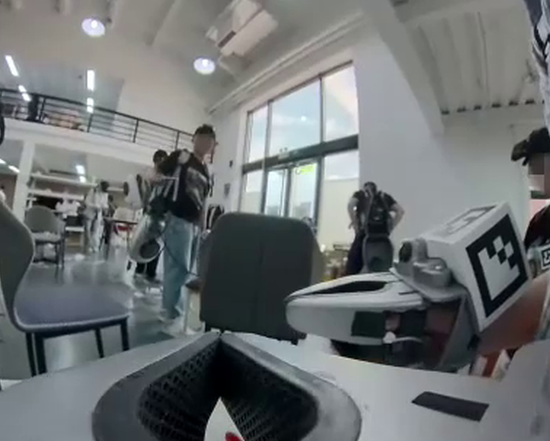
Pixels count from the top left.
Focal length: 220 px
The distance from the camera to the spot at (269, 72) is 4.6 m.
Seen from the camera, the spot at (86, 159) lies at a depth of 4.0 m.
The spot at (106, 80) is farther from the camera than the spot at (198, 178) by 2.9 m.
